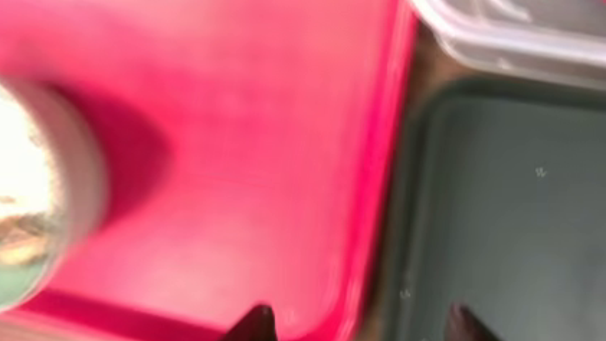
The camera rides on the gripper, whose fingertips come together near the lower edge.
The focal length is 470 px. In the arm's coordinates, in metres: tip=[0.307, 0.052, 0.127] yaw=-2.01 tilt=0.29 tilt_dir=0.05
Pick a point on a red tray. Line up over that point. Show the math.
Red tray: at (206, 10)
Spot straight below the gripper: (401, 178)
Error right in the image ≈ -0.098 m
Error up in the image ≈ 0.081 m
Image right, in the arm's axes = (cos(yaw), sin(yaw)) = (cos(-2.01), sin(-2.01)) = (-0.425, -0.905)
Image up, in the arm's axes = (-sin(yaw), cos(yaw)) = (0.905, -0.425)
Move = error right × image right + error up × image up = -0.098 × (-0.425, -0.905) + 0.081 × (0.905, -0.425) = (0.115, 0.054) m
Goal = tip + move = (0.307, 0.052) + (0.115, 0.054) = (0.422, 0.106) m
Length of the move = √(0.115² + 0.054²) = 0.127 m
Lined up before moving (within 0.02 m)? 0.127 ≥ 0.02, so no
